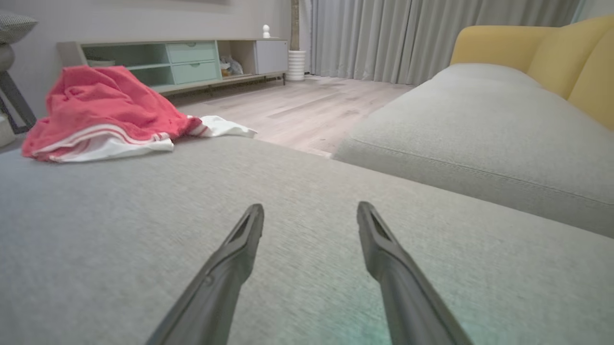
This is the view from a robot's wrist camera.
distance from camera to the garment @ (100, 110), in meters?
0.275 meters.

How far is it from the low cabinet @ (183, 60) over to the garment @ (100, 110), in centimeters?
195.3 centimeters.

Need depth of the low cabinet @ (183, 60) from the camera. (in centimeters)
182.7 centimeters.

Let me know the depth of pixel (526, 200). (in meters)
0.326 meters.

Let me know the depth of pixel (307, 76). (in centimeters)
356.2 centimeters.

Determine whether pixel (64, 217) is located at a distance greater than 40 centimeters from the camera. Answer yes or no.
No.

